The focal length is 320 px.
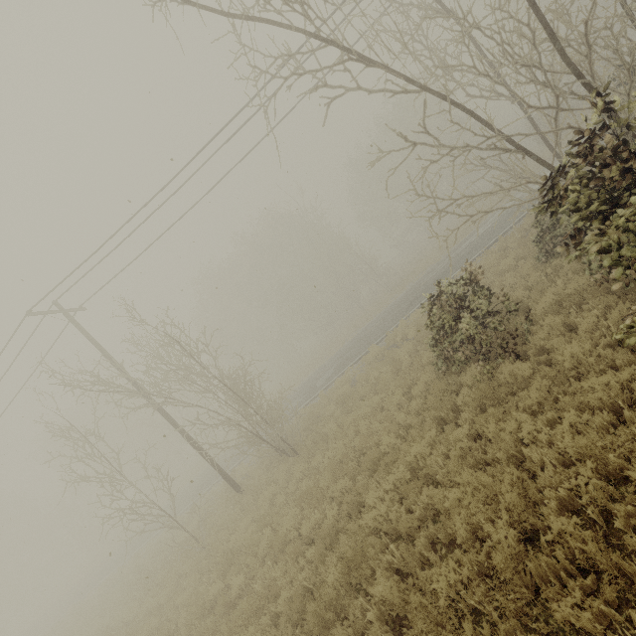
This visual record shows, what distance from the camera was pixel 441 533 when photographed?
5402 millimetres

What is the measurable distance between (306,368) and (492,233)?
19.8m

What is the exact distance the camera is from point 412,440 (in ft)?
26.2

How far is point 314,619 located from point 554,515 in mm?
4258

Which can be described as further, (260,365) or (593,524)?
(260,365)

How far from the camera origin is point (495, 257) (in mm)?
13562

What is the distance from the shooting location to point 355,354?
66.6ft

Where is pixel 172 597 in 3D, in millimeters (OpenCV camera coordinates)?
(-5222, 10034, 11406)

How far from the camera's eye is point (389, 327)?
63.4ft

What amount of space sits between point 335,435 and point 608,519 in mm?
8009

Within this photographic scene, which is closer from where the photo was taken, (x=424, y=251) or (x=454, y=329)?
(x=454, y=329)

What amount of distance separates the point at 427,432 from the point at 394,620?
3.49 metres

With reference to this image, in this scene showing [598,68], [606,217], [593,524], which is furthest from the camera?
[598,68]

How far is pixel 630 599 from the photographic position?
331cm

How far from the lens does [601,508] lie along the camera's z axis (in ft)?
13.3

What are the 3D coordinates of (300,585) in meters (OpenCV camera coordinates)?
(-0.38, 5.84, 6.93)

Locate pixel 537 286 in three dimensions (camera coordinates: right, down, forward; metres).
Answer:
(6.33, -0.90, 9.19)

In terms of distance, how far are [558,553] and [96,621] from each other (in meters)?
21.4

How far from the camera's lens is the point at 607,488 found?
4168 mm

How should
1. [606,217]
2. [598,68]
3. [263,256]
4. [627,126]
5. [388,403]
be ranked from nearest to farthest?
[606,217] < [627,126] < [388,403] < [598,68] < [263,256]

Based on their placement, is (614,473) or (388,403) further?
(388,403)
